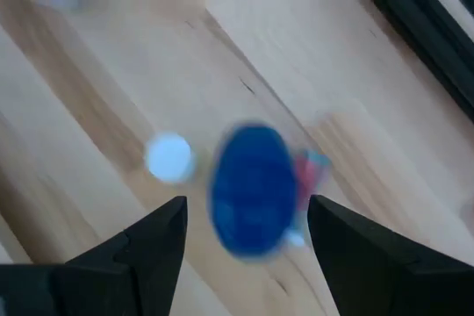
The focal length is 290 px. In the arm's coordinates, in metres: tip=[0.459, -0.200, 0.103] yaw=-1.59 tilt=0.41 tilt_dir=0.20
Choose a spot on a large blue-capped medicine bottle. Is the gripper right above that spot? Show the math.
Large blue-capped medicine bottle: pixel (254, 191)
Where the gripper would land: (250, 205)
Error right in the image ≈ 0.002 m
Error up in the image ≈ 0.005 m
Image right, in the arm's axes = (cos(yaw), sin(yaw)) = (cos(-1.59), sin(-1.59)) = (-0.019, -1.000)
Image up, in the arm's axes = (-sin(yaw), cos(yaw)) = (1.000, -0.019)
Move = error right · image right + error up · image up = 0.002 · (-0.019, -1.000) + 0.005 · (1.000, -0.019) = (0.005, -0.002) m
New position = tip + move = (0.459, -0.200) + (0.005, -0.002) = (0.464, -0.202) m
Length of the move = √(0.005² + (-0.002)²) = 0.005 m
Lined up (within 0.02 m)? 0.005 < 0.02, so yes
